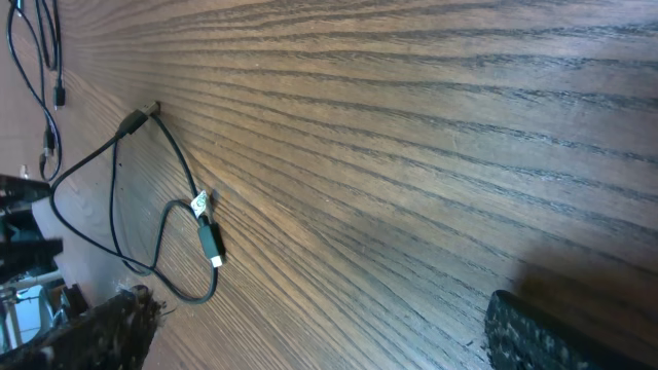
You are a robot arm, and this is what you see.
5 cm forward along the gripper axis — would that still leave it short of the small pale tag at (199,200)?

yes

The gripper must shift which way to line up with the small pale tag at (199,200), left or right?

That's left.

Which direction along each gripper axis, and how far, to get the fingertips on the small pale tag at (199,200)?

It's 8.1 cm left, 2.7 cm down and 11.7 cm forward in the gripper's frame.

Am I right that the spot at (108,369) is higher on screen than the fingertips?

No.

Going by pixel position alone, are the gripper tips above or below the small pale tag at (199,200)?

The gripper tips appear below the small pale tag at (199,200) in the photo.

